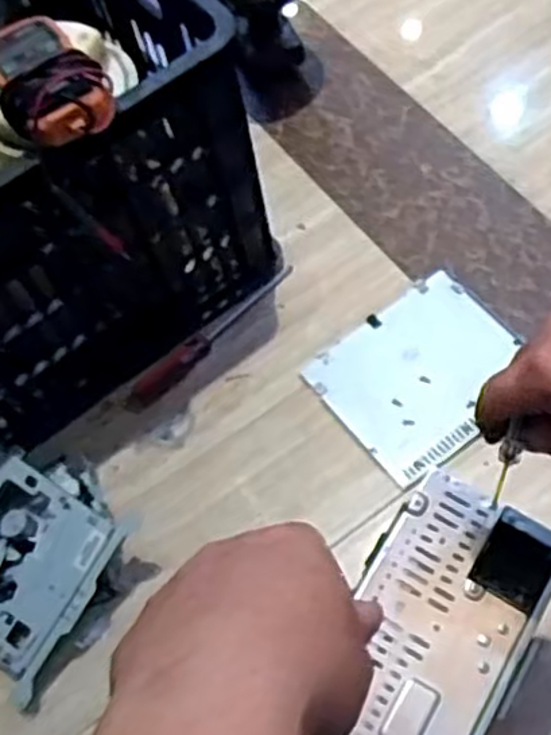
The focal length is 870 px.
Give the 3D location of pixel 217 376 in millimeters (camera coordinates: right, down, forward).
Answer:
(-54, 10, 837)

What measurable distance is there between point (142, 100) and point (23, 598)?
15.88 inches

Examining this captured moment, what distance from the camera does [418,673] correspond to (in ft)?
1.61

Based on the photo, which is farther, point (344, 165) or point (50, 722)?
point (344, 165)

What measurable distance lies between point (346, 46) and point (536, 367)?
2.449 feet

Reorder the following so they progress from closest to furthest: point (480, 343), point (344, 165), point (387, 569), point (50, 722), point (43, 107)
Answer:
point (387, 569), point (43, 107), point (50, 722), point (480, 343), point (344, 165)

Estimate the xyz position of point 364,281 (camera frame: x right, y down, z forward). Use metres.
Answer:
(0.089, -0.085, 0.863)

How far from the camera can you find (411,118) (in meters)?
0.95

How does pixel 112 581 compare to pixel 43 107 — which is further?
pixel 112 581

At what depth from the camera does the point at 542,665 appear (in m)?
0.65

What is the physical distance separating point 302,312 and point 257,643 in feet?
2.10

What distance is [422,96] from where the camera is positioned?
3.179 feet

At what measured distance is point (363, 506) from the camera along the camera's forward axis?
74.5cm

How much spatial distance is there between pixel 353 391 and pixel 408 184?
0.25m

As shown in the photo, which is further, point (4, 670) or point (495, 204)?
point (495, 204)

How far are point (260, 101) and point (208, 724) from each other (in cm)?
88.6

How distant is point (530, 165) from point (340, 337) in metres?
0.28

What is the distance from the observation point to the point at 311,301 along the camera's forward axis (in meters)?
0.86

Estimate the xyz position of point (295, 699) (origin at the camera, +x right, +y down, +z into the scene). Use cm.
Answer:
(0.5, 8.7, 22.5)

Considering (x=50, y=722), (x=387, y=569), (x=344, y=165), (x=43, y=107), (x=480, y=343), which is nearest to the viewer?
(x=387, y=569)

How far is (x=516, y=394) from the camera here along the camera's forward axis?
1.298ft

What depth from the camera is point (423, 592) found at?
0.51 m

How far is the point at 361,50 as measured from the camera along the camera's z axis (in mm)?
1023
